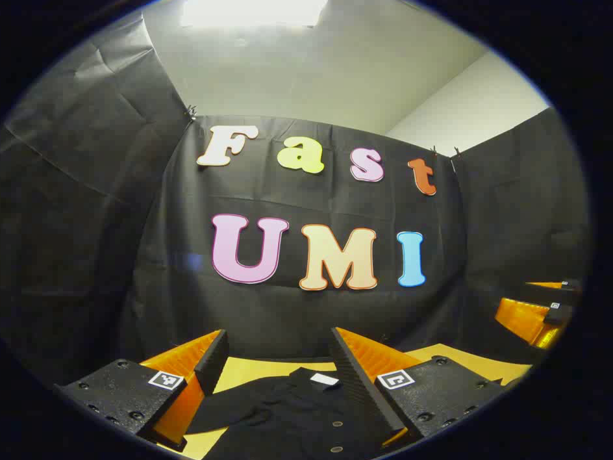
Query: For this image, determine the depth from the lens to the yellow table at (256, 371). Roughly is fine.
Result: About 49 cm from the camera.
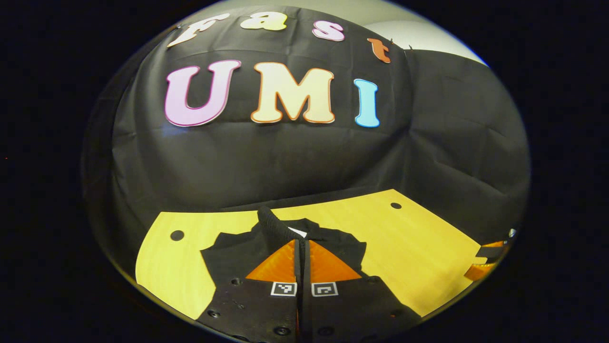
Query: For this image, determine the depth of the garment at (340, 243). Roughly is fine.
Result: About 33 cm from the camera.
